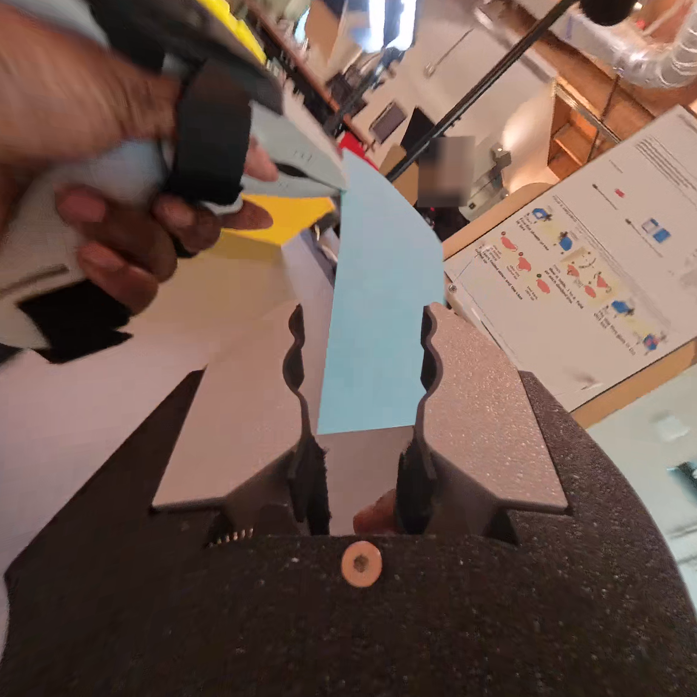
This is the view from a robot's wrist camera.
Distance of the point at 355,449 from the lens?
37.3 cm

Of the point at 333,525 and the point at 196,113, is the latter farther from the camera? Yes or no?
No

Tell me the distance from the viewpoint to the point at 571,240.
47.8 cm

Need depth of the point at 33,363 from the camera.
19.6 cm

How far back from the lens is the point at 36,72?
8.6 cm

Find the depth of the point at 497,369.
9.1 cm

distance from the point at 36,72 to the point at 33,363?
16.2 cm

